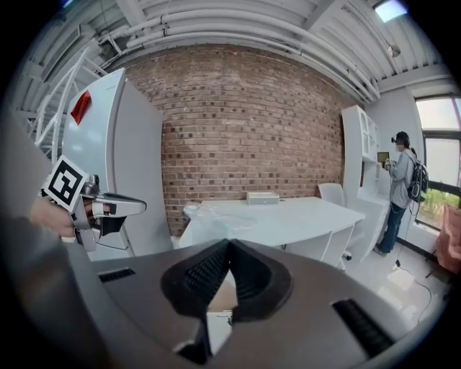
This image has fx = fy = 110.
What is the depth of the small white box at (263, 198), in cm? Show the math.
Physical size ≈ 26.2 cm
Opposite edges: (246, 198), (279, 198)
Size in the image = 279 − 246 = 33 px
Distance = focal length × physical size ÷ size in the image = 110 × 26.2 ÷ 33 = 87.3 cm
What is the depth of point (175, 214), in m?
0.949
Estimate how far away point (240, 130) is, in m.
0.896
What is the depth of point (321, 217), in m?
0.593
